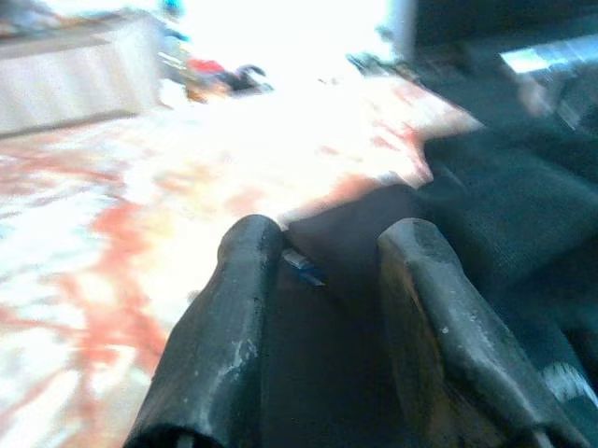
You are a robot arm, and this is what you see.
### How much distance separates the camera from the spot at [198, 182]? Roughly is fine.
46 cm

### How much distance separates the camera from the spot at [449, 253]? Roughly is fine.
8 cm

### How much distance separates the camera from the spot at [153, 78]? Roughly is fine.
96 cm

### How much distance separates the camera from the spot at [374, 121]? Roughly is fine.
59 cm

### How much distance separates the camera from the spot at [87, 253]? Roughly is fine.
36 cm

### How much distance separates the camera from the spot at [81, 29]? Roughly is fine.
82 cm

### Compute the depth of the spot at [366, 162] in camera coordinates. Roughly is fine.
46 cm

### How much distance lies between the spot at [366, 162] and the spot at [374, 121], point to point? Roughly is fine.
15 cm

